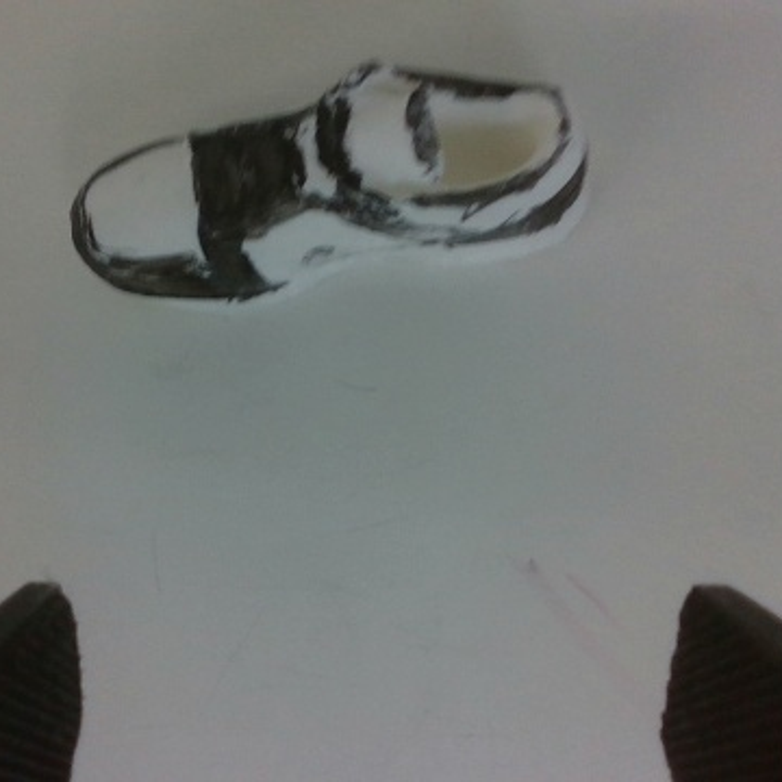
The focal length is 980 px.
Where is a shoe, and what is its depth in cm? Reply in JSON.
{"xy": [431, 164], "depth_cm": 27.2}
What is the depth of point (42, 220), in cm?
35.4
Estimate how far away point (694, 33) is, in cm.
34.2
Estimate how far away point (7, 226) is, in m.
0.35
